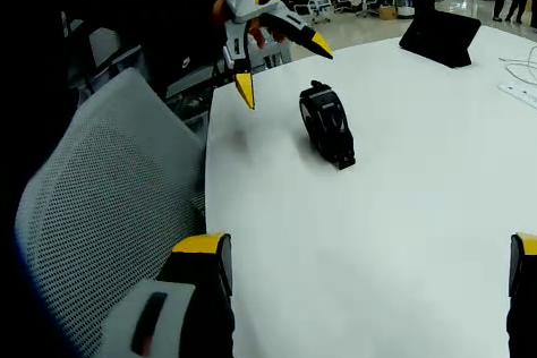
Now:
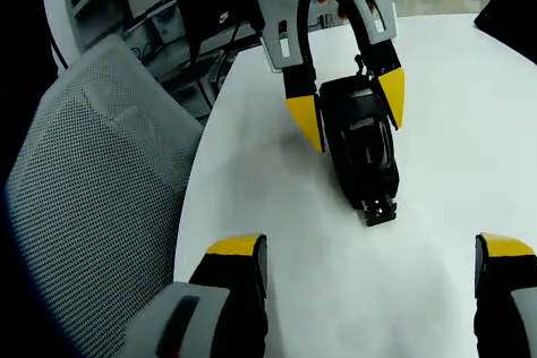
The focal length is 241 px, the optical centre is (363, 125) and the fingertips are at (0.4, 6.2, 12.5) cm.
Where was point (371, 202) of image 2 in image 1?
[339, 155]
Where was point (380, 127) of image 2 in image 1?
[338, 107]
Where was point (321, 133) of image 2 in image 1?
[305, 121]
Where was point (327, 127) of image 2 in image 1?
[311, 114]
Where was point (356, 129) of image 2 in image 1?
[325, 108]
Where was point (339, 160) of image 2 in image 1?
[318, 132]
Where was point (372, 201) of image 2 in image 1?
[340, 154]
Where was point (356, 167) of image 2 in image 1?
[328, 132]
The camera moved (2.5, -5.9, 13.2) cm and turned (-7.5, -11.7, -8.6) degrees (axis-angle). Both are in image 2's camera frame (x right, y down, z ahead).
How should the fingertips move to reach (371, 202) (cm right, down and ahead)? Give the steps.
In image 1: (339, 155)
Lens distortion: small
With the camera's turn undone = (339, 155) rotated by (7.5, 11.7, 8.6) degrees = (386, 123)
Parallax in y = 123 - 202 = -79 px
Pixels from centre = 123 - 125 = -2 px
Depth = (focal length * move down - pixels from centre * move ahead) / parallax = (241 * (-5.9) - (-2) * 13.2) / (-79) = (-1421.9 - (-26.4)) / (-79) = -1395.5 / (-79) = 17.7 cm
Right of the camera: about 0.6 cm
Down from the camera: about 5.8 cm
Offset = (right, down, depth) - fingertips = (0.6, 5.8, 17.7) - (0.4, 6.2, 12.5) = (0.2, -0.4, 5.2) cm
Would closing now pinch that exact spot? no
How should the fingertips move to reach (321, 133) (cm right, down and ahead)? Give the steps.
In image 1: (305, 121)
Lens distortion: small
With the camera's turn undone = (305, 121) rotated by (7.5, 11.7, 8.6) degrees = (358, 85)
Parallax in y = 85 - 133 = -48 px
Pixels from centre = 85 - 125 = -40 px
Depth = (focal length * move down - pixels from centre * move ahead) / parallax = (241 * (-5.9) - (-40) * 13.2) / (-48) = (-1421.9 - (-528)) / (-48) = -893.9 / (-48) = 18.6 cm
Right of the camera = (x - centre x) * depth / focal length = (321 - 363) * 18.6 / 241 = -3.2 cm
Down from the camera = (y - centre y) * depth / focal length = (133 - 125) * 18.6 / 241 = 0.6 cm
Offset = (right, down, depth) - fingertips = (-3.2, 0.6, 18.6) - (0.4, 6.2, 12.5) = (-3.6, -5.6, 6.1) cm
Would closing now pinch that exact spot? no
